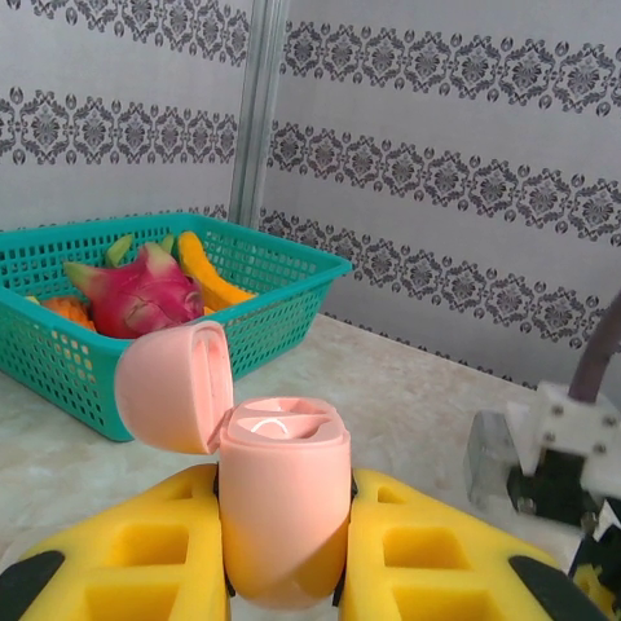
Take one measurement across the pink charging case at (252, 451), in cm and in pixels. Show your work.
Real span ≈ 4.6 cm
Edge pixels: (170, 329), (338, 578)
Apparent span = √((338 - 170)² + (578 - 329)²) = 300 px
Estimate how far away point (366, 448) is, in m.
0.433
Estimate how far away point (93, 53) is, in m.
0.526
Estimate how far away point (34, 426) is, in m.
0.393
